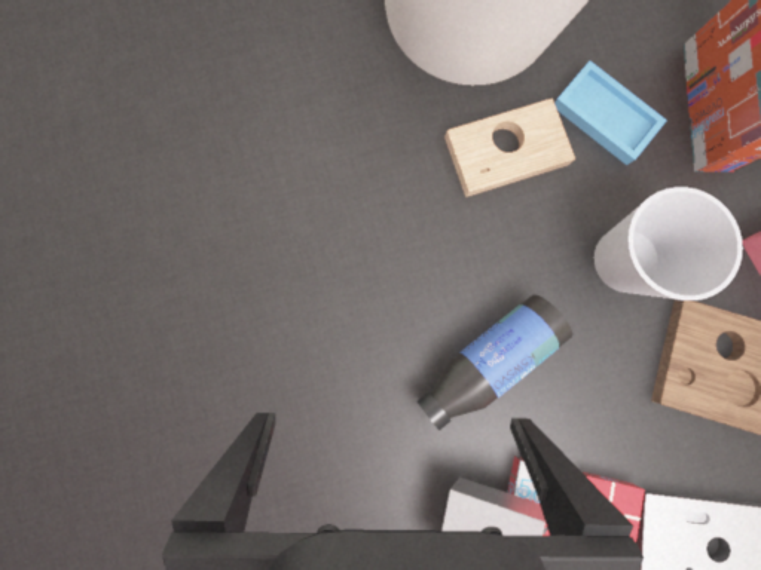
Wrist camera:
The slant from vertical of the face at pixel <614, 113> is 90°.
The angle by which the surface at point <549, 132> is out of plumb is 90°.
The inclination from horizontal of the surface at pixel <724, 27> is 90°.
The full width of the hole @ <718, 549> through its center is 2.1 centimetres.
